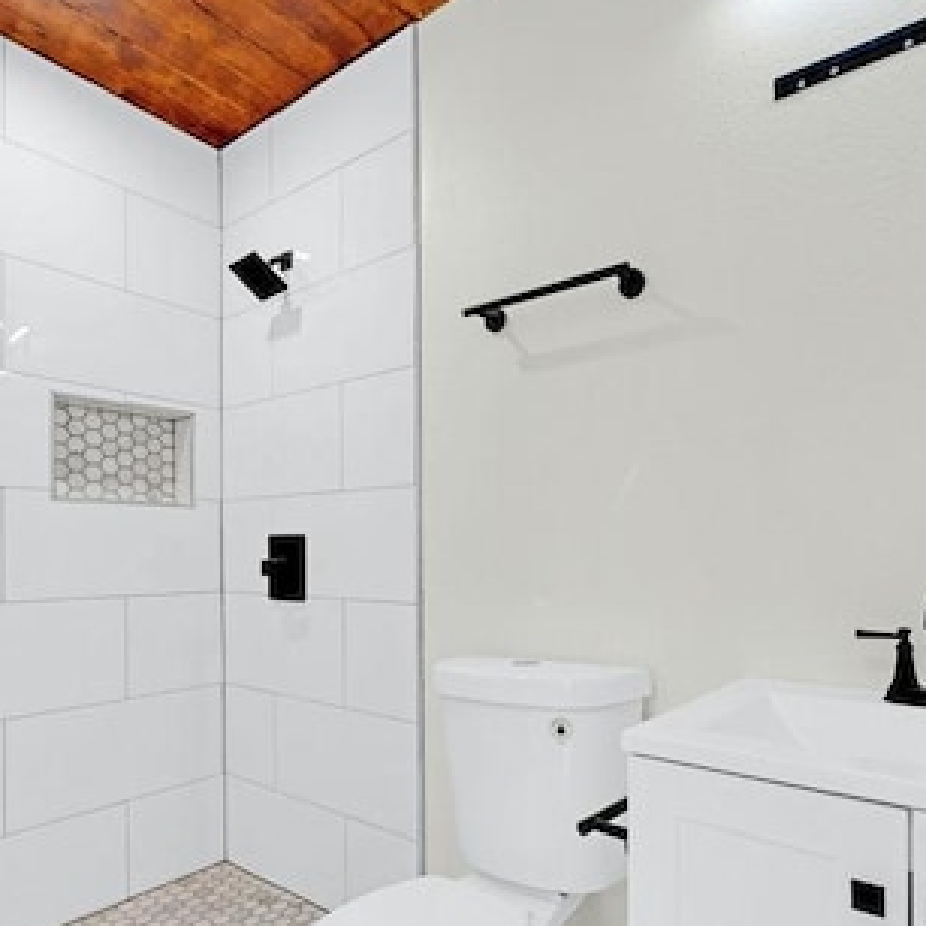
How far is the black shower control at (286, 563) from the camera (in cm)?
198.7
